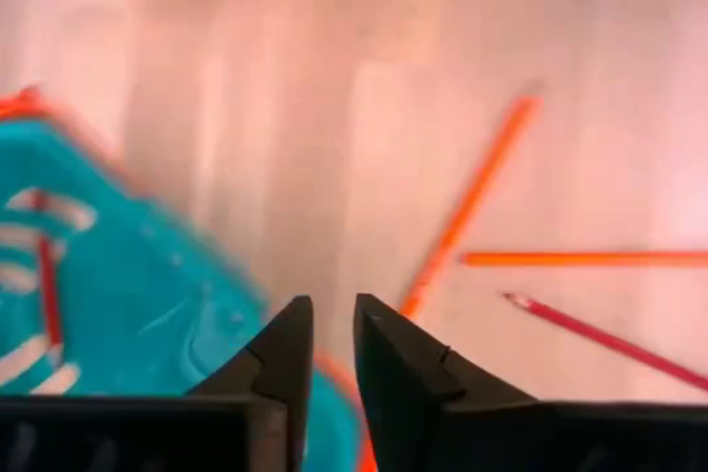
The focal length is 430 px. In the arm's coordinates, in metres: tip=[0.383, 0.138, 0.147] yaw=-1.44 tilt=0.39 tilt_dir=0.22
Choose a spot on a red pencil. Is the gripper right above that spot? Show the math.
Red pencil: at (47, 289)
Where the gripper would land: (323, 282)
Error right in the image ≈ -0.170 m
Error up in the image ≈ -0.003 m
Image right, in the arm's axes = (cos(yaw), sin(yaw)) = (cos(-1.44), sin(-1.44)) = (0.130, -0.991)
Image up, in the arm's axes = (-sin(yaw), cos(yaw)) = (0.991, 0.130)
Move = error right × image right + error up × image up = -0.170 × (0.130, -0.991) + (-0.003) × (0.991, 0.130) = (-0.025, 0.168) m
Goal = tip + move = (0.383, 0.138) + (-0.025, 0.168) = (0.358, 0.306) m
Distance to move = √((-0.025)² + 0.168²) = 0.170 m
Lined up (within 0.02 m)? 0.170 ≥ 0.02, so no
